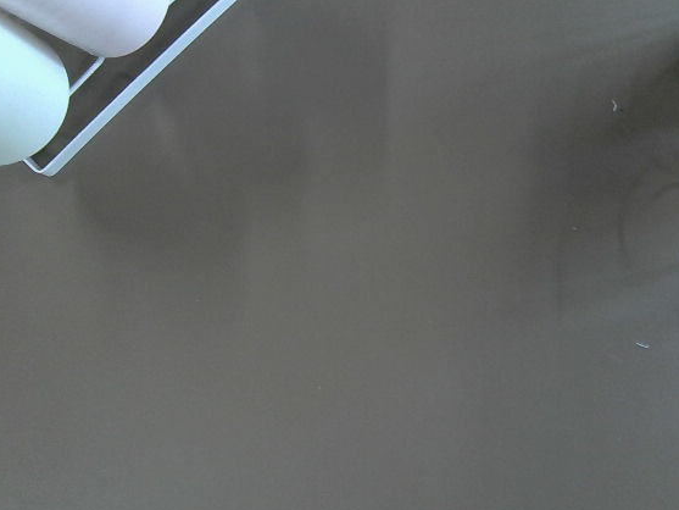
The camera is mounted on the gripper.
**How far is the surface at (x=641, y=134) away from the surface at (x=577, y=327)? Reply in plain English.**
About 13.9 centimeters apart.

**Measure the surface at (x=604, y=349) to the surface at (x=112, y=443), straight line. Reply in plain English.**
Around 33.1 centimeters, point to point.

**dist the surface at (x=426, y=426) to the surface at (x=611, y=28)? Reply in plain English.**
Somewhere around 29.8 centimeters.

**The surface at (x=577, y=327) is how far from the camera? Reply in plain English.**
38.0 centimeters or so.

**I'd like the distance from the camera to the surface at (x=426, y=426). Reply in plain English.**
It's roughly 37.5 centimeters from the lens.

